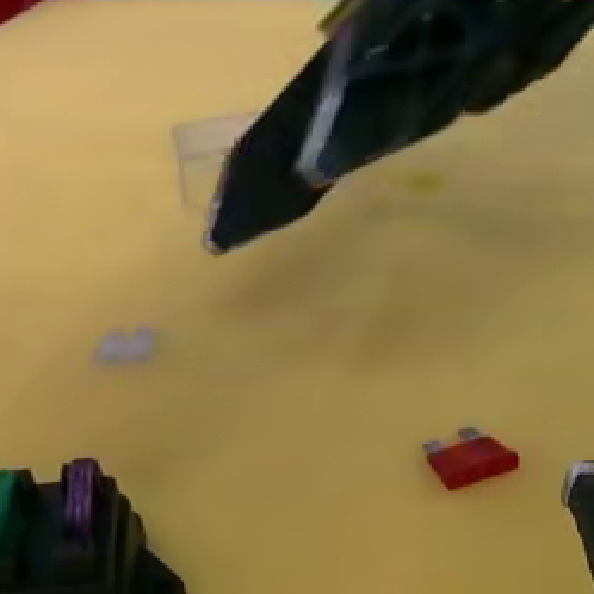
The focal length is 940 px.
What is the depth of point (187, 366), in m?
0.275
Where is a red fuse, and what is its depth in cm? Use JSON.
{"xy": [480, 456], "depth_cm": 21.8}
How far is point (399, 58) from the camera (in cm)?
21.3
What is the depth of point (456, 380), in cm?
24.8
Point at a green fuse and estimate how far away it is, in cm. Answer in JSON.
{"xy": [3, 516], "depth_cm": 18.5}
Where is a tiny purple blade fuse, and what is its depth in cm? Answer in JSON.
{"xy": [82, 475], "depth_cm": 19.1}
